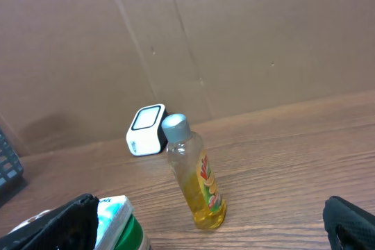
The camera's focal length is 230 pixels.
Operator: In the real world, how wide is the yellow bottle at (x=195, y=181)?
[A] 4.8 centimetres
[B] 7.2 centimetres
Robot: [A]
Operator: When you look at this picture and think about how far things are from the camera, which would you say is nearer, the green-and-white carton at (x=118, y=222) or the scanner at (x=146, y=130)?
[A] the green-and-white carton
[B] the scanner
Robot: [A]
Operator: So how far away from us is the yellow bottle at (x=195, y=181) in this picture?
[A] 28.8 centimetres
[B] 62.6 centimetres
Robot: [A]
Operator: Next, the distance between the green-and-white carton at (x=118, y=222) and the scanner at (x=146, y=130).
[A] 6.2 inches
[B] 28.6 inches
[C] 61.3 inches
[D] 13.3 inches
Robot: [D]
